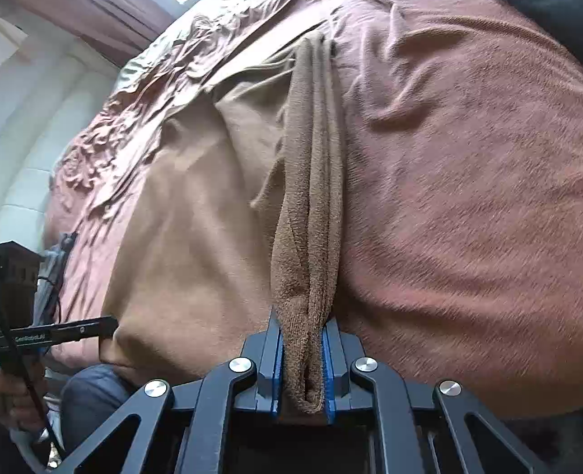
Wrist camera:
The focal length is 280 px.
(1) I'd like the distance from the camera to the spot at pixel (305,277).
Solution: The camera is 4.4 inches from the spot at pixel (305,277).
(2) What distance is the spot at pixel (366,130) from the camera at?
Solution: Somewhere near 6.8 inches.
(3) Hey, which is nearer the camera, the spot at pixel (184,86) or the spot at pixel (508,298)?
Solution: The spot at pixel (508,298) is closer to the camera.
(4) Could you tell me how far apart the spot at pixel (508,298) and the spot at pixel (366,130) really are?
Solution: approx 5.2 inches
(5) Tell me how far into the scene the spot at pixel (390,122) sits, measured from the camera.
Solution: Depth: 6.6 inches.
(6) Has the spot at pixel (100,106) got more than 20 inches of space between it and the camera?
Solution: yes
(7) Could you estimate how far the spot at pixel (325,349) is from the camera?
Solution: Depth: 3.5 inches.
(8) How far apart are the spot at pixel (305,277) and the spot at pixel (390,122) in real space, point to point?
Solution: It comes to 4.7 inches.
